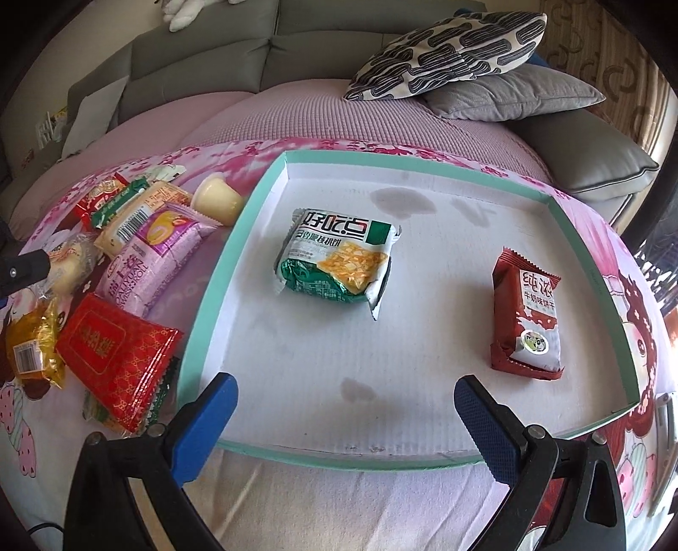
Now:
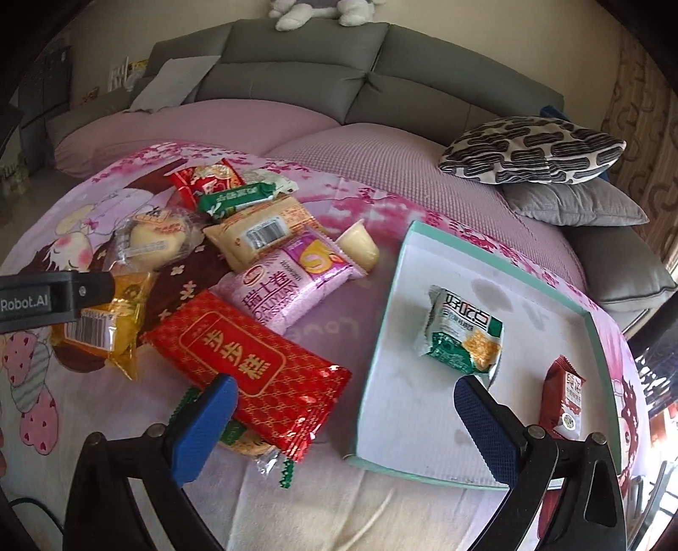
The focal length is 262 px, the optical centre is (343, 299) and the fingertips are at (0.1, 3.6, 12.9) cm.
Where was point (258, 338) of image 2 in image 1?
[111, 321]
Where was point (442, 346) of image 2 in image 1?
[296, 275]
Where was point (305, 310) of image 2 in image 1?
[159, 282]
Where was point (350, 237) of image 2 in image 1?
[203, 194]
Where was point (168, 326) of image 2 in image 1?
[64, 334]
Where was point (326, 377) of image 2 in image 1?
[156, 342]
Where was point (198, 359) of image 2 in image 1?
[76, 354]
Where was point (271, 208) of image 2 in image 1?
[138, 200]
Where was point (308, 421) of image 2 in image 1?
[138, 389]
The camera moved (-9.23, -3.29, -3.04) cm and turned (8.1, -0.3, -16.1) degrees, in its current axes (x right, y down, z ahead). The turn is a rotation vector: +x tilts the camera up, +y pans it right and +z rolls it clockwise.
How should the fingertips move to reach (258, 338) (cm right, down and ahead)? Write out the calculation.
In image 1: (111, 321)
Lens distortion: too large to triangulate
Estimated depth ≈ 14.3 cm
Right of the camera ≈ -4.9 cm
Down from the camera ≈ 2.2 cm
From the fingertips = (right, down, depth) − fingertips = (-4.9, 2.2, 14.3) − (0.1, 3.6, 12.9) = (-5.0, -1.4, 1.4) cm
Between the fingers? no
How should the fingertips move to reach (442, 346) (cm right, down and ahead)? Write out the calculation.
In image 1: (296, 275)
Lens distortion: small
With the camera's turn undone = (296, 275) rotated by (-8.1, 0.3, 16.1) degrees = (301, 300)
Shift in x = 301 − 442 = -141 px
Pixels from centre = 301 − 343 = -42 px
Depth = (focal length × move right − pixels from centre × move ahead) ÷ shift = (262 × (-9.23) − (-42) × (-3.04)) ÷ (-141) = (-2418.26 − 127.68) ÷ (-141) = -2545.94 ÷ (-141) = 18.1 cm
Right of the camera ≈ 7.3 cm
Down from the camera ≈ 3.4 cm
From the fingertips = (right, down, depth) − fingertips = (7.3, 3.4, 18.1) − (0.1, 3.6, 12.9) = (7.2, -0.2, 5.2) cm
Between the fingers? no
